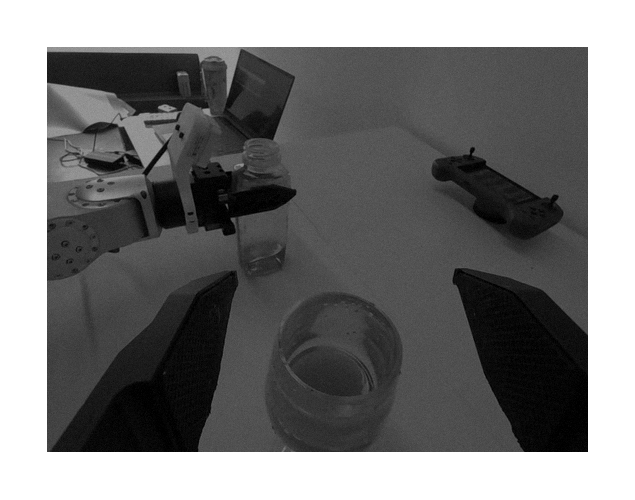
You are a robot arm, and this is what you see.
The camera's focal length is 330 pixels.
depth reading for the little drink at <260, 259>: 39.3cm
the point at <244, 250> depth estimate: 38.0cm
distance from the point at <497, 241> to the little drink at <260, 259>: 36.0cm
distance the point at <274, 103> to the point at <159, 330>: 101.2cm
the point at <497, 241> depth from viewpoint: 50.5cm
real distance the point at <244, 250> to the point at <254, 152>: 11.3cm
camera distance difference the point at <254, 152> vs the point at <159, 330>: 26.1cm
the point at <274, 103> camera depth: 97.2cm
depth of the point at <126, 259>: 40.7cm
